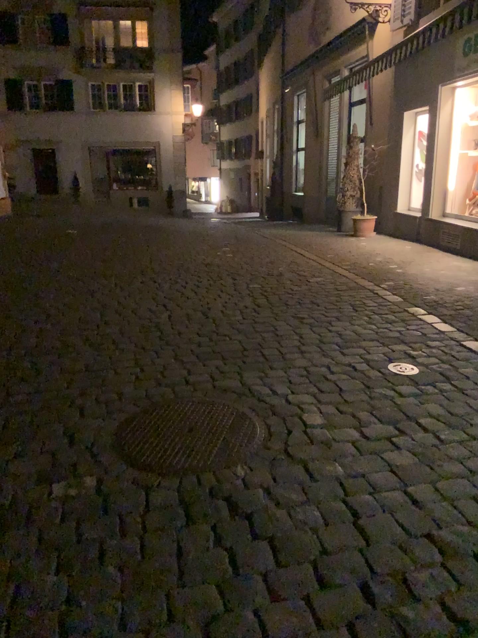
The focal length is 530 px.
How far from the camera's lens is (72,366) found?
3.37 metres

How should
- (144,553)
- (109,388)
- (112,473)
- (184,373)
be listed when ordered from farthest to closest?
1. (184,373)
2. (109,388)
3. (112,473)
4. (144,553)

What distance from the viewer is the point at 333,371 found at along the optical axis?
3.36 metres

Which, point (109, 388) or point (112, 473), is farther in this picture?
point (109, 388)

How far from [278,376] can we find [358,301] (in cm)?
199

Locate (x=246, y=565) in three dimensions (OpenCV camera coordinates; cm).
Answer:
(3, 85, 176)

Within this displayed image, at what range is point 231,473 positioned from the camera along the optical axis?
7.29 ft

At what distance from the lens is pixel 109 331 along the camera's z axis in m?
4.09

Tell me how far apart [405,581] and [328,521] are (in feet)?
1.12

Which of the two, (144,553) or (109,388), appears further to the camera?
(109,388)

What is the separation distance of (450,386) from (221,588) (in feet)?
6.66

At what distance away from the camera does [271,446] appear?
8.00 feet

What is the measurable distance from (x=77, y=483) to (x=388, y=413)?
161cm

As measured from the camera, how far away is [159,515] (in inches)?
77.9

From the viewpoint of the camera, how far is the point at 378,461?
7.72 ft

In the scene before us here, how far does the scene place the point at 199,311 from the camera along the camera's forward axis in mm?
4676

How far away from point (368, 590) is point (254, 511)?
1.64ft

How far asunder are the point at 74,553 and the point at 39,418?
104 cm

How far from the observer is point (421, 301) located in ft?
16.1

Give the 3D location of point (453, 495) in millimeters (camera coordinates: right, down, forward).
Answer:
(857, 732, 2098)

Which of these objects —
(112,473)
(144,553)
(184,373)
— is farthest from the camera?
(184,373)

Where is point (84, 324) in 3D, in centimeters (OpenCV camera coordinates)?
(-124, 10, 427)
